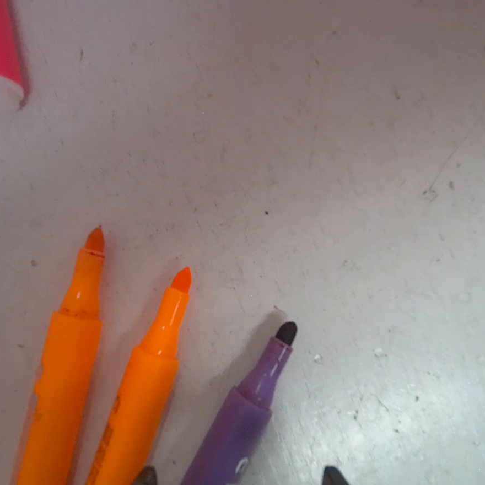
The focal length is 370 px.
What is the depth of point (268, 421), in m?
0.114
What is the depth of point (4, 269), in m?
0.118
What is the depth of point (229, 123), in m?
0.127
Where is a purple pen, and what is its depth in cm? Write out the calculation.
Position in the image: (221, 460)
Edges: (195, 455), (240, 479)
Size in pixels = sqrt((240 - 195)^2 + (479 - 455)^2) = 51 px
True size: about 1.5 cm
Distance from the camera = focal length * true size / size in pixels = 370 * 1.5 / 51 = 10.9 cm
